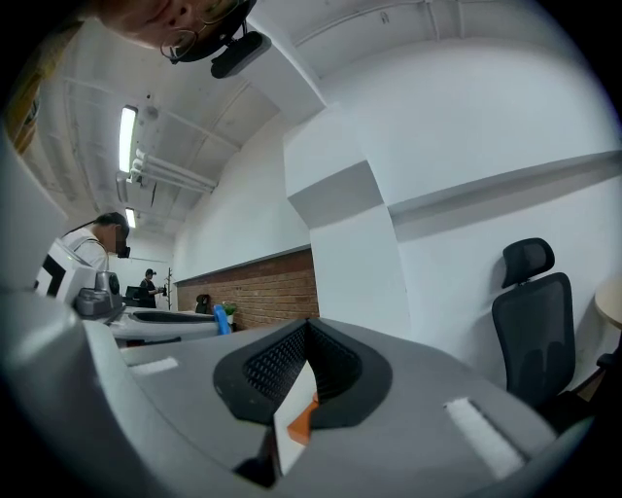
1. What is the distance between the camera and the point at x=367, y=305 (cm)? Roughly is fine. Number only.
56
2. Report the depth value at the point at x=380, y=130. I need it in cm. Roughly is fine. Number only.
64
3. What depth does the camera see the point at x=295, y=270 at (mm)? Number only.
1050
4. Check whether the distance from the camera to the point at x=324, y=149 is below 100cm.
Yes
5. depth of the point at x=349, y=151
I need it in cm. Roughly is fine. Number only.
54
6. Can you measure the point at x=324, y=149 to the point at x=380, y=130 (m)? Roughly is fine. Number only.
0.37
